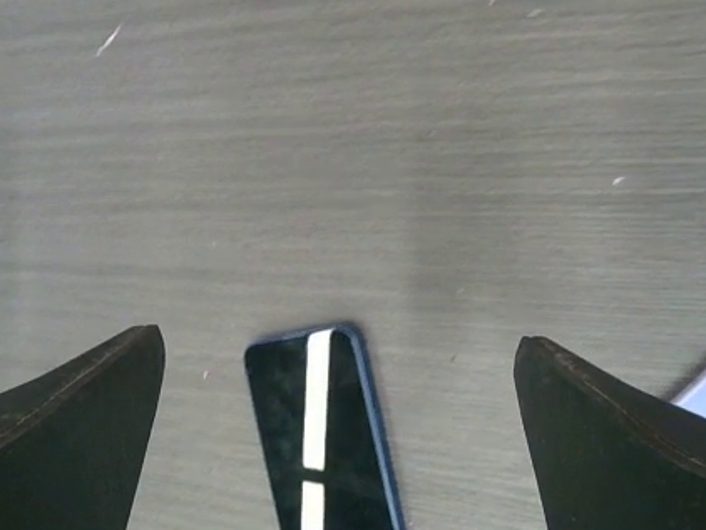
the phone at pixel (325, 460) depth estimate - 354 millimeters.
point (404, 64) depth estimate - 339 millimeters.
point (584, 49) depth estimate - 310 millimeters.
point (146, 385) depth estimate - 140 millimeters.
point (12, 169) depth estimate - 431 millimeters.
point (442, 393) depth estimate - 338 millimeters.
